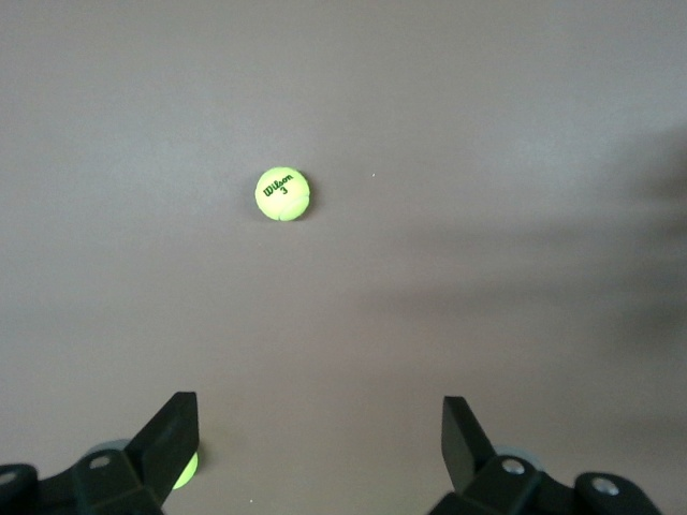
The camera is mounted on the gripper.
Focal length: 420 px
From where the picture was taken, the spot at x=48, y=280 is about five hundred eighty-seven millimetres away.
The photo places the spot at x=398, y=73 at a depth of five hundred forty-six millimetres.
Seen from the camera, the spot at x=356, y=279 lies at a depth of five hundred ninety millimetres.
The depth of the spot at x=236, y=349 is six hundred six millimetres.
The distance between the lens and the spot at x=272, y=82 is five hundred forty-six millimetres.
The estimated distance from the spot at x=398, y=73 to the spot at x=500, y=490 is five hundred forty-four millimetres.
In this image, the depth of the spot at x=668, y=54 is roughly five hundred forty-six millimetres.
